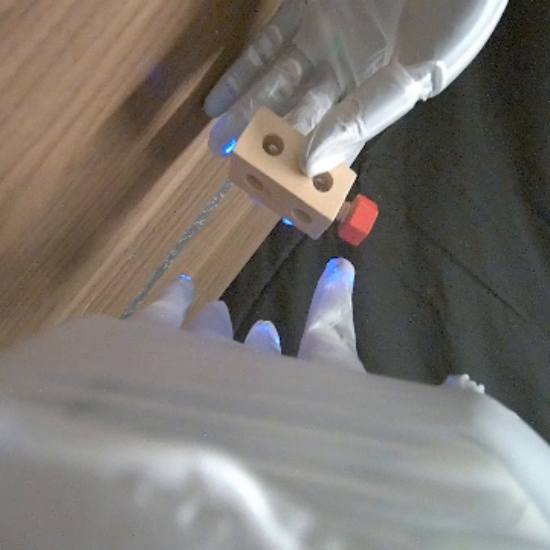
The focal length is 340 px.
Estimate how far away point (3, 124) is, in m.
0.15
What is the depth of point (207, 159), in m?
0.30
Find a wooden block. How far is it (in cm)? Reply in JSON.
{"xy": [303, 197], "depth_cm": 17.2}
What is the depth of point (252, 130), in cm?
17.3
